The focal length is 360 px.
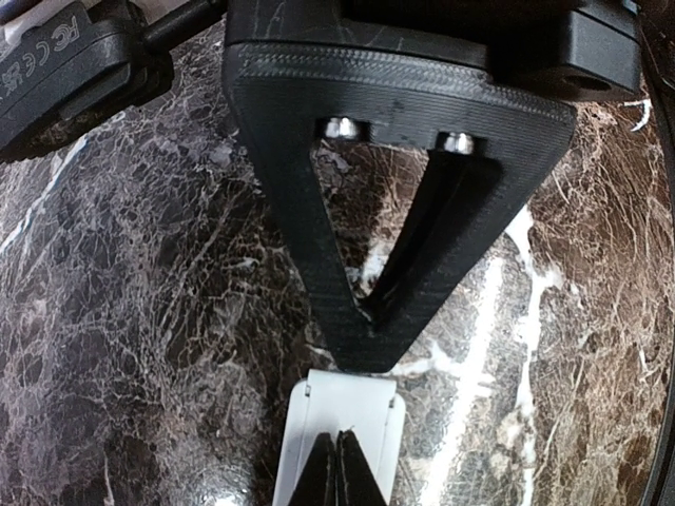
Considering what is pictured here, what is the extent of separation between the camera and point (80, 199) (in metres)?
0.142

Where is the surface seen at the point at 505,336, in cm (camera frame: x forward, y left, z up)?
(12.7, -6.9, -3.2)

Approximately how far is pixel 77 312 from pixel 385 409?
12.8 cm

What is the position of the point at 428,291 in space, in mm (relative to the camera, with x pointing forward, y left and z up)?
(80, -23, -8)

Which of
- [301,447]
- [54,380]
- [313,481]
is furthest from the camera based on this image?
[54,380]

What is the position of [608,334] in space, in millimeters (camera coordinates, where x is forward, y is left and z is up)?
(127, -126, -36)

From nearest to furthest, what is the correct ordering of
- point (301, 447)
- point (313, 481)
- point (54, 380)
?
point (313, 481) < point (301, 447) < point (54, 380)

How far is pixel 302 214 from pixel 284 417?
0.270 ft

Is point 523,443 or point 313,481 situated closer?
point 313,481

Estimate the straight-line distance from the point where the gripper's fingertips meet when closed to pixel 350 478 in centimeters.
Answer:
2.6

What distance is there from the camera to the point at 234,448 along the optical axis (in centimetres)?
11.4

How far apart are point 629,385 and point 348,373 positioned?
136 millimetres

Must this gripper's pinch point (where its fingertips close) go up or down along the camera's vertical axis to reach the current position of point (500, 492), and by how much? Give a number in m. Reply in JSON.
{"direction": "down", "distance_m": 0.038}

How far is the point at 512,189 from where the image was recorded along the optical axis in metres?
0.064

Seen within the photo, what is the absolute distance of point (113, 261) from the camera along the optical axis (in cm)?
13.4

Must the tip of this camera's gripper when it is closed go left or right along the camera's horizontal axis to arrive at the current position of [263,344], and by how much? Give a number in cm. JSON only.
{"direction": "left", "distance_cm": 2.6}

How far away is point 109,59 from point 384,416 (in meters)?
0.115

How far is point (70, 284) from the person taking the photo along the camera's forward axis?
130mm

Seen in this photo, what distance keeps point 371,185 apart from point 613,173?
13.9 centimetres

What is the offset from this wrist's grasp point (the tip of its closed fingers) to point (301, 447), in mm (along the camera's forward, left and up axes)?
(4, 11, -3)

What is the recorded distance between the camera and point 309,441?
0.317 feet

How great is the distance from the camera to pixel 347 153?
0.150 meters

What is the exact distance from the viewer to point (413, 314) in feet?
0.276

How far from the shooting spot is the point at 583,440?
0.113 metres

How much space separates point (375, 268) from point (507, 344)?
61 mm

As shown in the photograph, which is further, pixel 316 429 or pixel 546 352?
pixel 546 352
